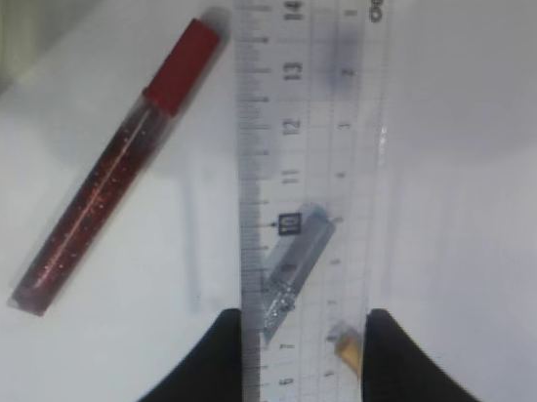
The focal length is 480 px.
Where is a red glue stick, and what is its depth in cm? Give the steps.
Pixel: (110, 175)
Edges: (24, 310), (213, 27)
Size in pixels = sqrt((213 - 24)**2 + (310 - 27)**2) = 340 px
Real size ~ 12.8 cm
Distance = focal length * real size / size in pixels = 480 * 12.8 / 340 = 18.1 cm
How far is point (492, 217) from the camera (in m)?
0.207
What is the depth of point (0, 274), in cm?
19.0
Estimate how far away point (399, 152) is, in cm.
19.4
